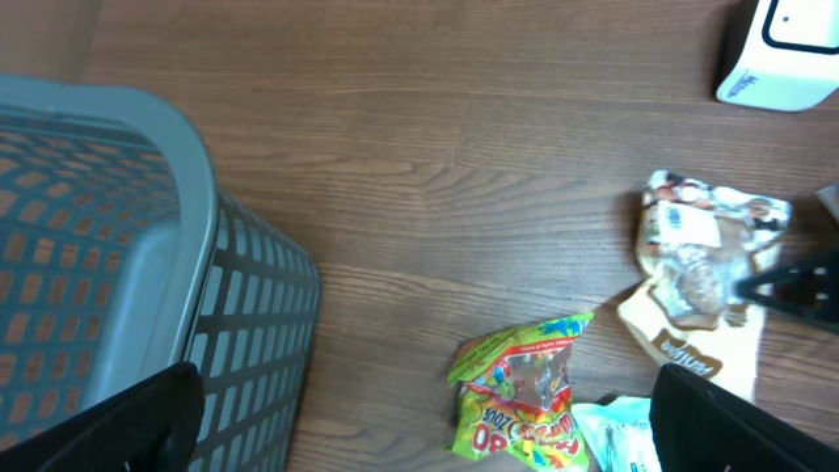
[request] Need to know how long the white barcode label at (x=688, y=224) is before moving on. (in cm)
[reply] 5.3 cm
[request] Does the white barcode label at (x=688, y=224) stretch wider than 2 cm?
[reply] yes
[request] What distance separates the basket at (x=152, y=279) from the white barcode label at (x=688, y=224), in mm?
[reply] 557 mm
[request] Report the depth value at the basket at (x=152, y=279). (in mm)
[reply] 472 mm
